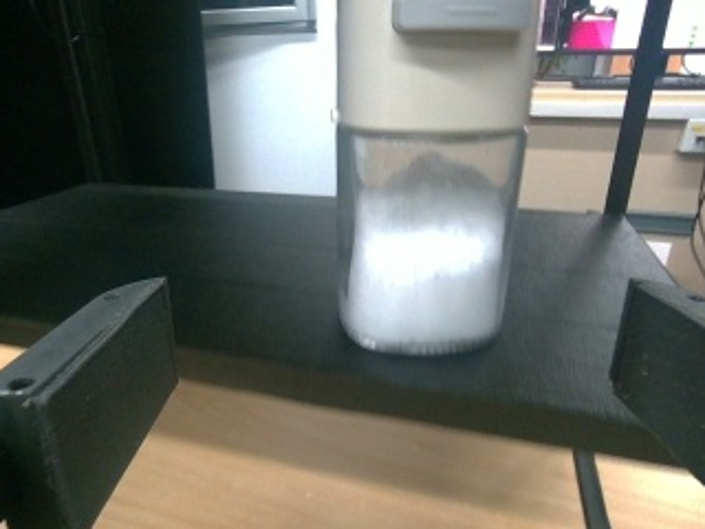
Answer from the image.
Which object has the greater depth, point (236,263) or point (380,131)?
Point (236,263) lies farther out.
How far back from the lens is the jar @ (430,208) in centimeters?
Close to 15 centimetres.
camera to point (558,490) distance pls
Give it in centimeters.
Around 27 centimetres.
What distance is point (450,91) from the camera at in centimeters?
Approximately 15 centimetres.
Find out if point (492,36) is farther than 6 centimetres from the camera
yes
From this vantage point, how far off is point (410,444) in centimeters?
Close to 30 centimetres.
